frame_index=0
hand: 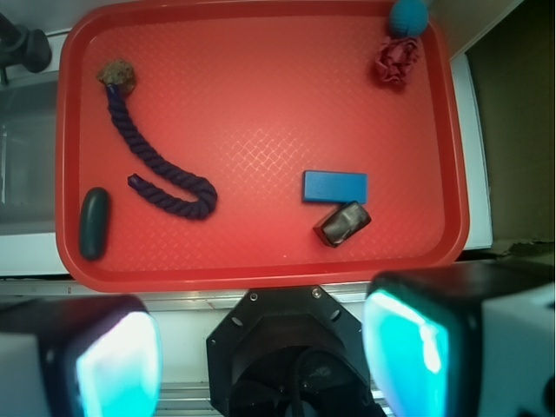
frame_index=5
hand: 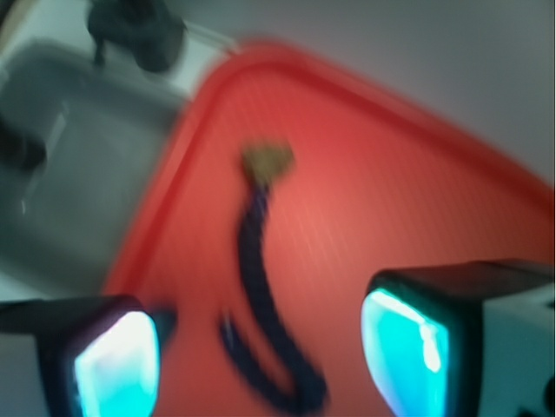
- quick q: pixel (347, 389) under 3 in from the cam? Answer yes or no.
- no
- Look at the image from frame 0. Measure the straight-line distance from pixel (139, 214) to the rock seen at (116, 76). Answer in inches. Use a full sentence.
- The estimated distance from the rock seen at (116, 76) to pixel (139, 214) is 5.3 in.
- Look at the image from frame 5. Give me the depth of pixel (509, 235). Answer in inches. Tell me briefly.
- Pixel (509, 235) sits 8.5 in from the camera.
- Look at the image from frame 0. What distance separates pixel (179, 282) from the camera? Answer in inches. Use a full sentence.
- The distance from the camera to pixel (179, 282) comes out to 10.2 in.
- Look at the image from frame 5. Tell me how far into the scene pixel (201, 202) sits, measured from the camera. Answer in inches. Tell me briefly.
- The distance from the camera to pixel (201, 202) is 8.0 in.
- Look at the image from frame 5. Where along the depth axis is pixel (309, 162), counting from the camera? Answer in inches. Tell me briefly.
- Pixel (309, 162) lies at roughly 8.3 in from the camera.
